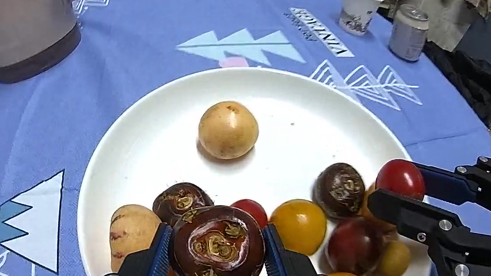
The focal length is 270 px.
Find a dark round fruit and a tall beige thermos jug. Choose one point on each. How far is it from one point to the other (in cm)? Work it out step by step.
Dark round fruit: at (217, 250), depth ≈ 10.4 cm
Tall beige thermos jug: at (39, 13), depth ≈ 25.1 cm
Gap in the image plane ≈ 31.8 cm
Depth gap = 25.1 - 10.4 = 14.7 cm
Straight-line distance = √(gap in the image plane² + depth gap²) = √(31.8² + 14.7²) = 35.0 cm
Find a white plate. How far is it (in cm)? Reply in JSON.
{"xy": [310, 127], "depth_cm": 24.2}
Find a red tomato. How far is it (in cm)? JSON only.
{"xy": [399, 177], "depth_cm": 12.8}
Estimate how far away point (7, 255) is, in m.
0.161
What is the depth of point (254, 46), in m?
0.340
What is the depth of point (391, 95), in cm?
30.1
